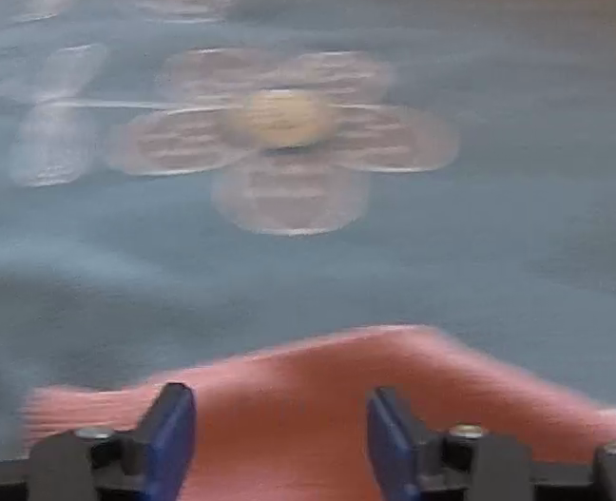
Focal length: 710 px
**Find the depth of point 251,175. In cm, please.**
I'd estimate 34.6 centimetres.

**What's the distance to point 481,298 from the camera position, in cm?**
Around 29.0 centimetres.

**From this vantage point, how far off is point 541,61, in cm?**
Looks like 42.4 centimetres.

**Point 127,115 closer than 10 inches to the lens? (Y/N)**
N

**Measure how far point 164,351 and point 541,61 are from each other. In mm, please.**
About 301 millimetres apart.

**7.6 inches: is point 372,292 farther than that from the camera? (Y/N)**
Y

